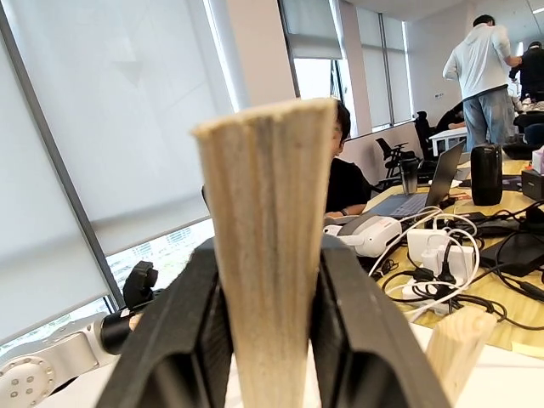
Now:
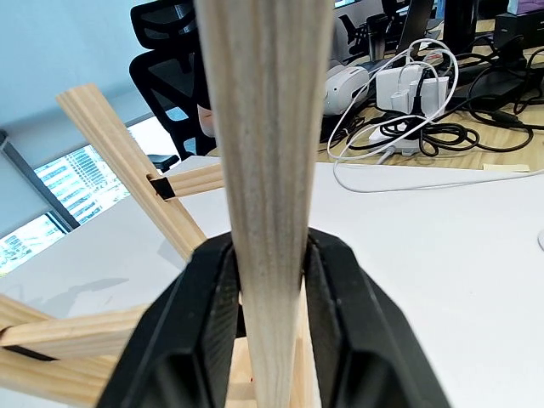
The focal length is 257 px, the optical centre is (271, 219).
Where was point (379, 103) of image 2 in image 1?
[411, 255]
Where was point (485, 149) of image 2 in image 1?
[514, 324]
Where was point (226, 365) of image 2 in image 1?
on the gripper
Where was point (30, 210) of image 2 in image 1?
[91, 293]
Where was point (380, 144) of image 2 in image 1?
[413, 300]
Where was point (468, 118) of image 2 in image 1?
[499, 281]
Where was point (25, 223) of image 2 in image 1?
[84, 304]
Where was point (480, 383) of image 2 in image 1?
out of view
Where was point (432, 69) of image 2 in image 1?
[456, 241]
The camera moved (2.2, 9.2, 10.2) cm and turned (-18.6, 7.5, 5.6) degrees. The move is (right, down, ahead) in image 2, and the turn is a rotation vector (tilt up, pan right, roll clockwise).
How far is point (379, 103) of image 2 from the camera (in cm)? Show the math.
Same point in image 1: (411, 255)
Lens distortion: small
Corrected for the turn = (411, 255) rotated by (18.6, -7.5, -5.6) degrees = (370, 159)
Disparity in y = 159 − 103 = 56 px
Pixels from centre = 159 − 219 = -60 px
Depth = (focal length × move down − pixels from centre × move ahead) ÷ disparity = (257 × 9.2 − (-60) × 10.2) ÷ 56 = (2364.4 − (-612)) ÷ 56 = 2976.4 ÷ 56 = 53.1 cm
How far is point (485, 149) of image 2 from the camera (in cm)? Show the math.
Same point in image 1: (514, 324)
Lens distortion: small
Corrected for the turn = (514, 324) rotated by (18.6, -7.5, -5.6) degrees = (450, 211)
Disparity in y = 211 − 149 = 62 px
Pixels from centre = 211 − 219 = -8 px
Depth = (focal length × move down − pixels from centre × move ahead) ÷ disparity = (257 × 9.2 − (-8) × 10.2) ÷ 62 = (2364.4 − (-81.6)) ÷ 62 = 2446 ÷ 62 = 39.5 cm
